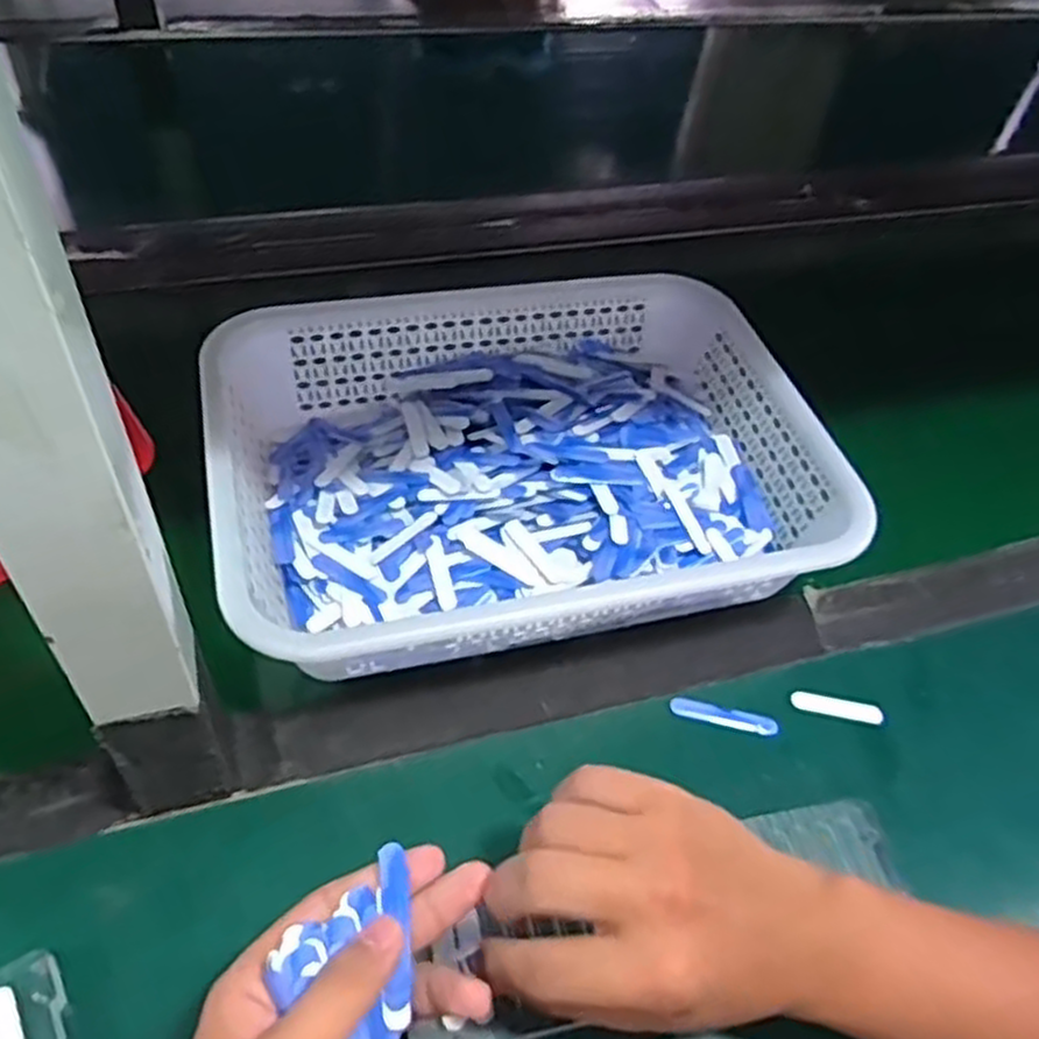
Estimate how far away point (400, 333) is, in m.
0.497
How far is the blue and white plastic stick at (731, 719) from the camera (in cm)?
48.1
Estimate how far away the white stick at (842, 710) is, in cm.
49.1
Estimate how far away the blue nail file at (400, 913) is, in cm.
32.4
